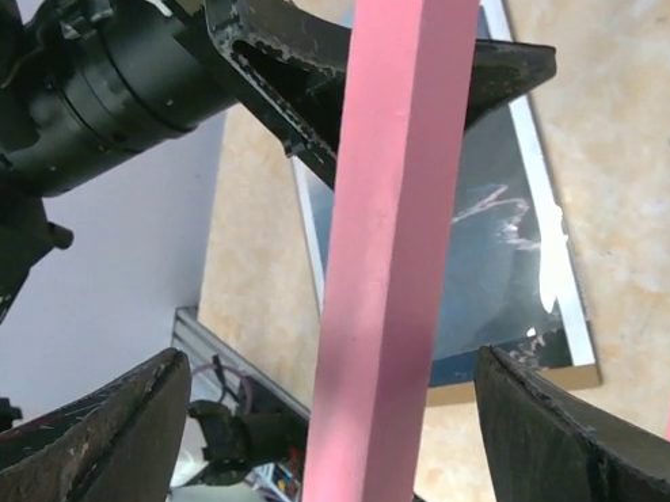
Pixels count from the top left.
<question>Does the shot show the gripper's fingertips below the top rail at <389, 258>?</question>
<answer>Yes.</answer>
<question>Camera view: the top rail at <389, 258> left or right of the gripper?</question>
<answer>Right, that's it.</answer>
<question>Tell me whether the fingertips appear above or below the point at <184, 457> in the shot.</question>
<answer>The fingertips appear above the point at <184, 457> in the shot.</answer>
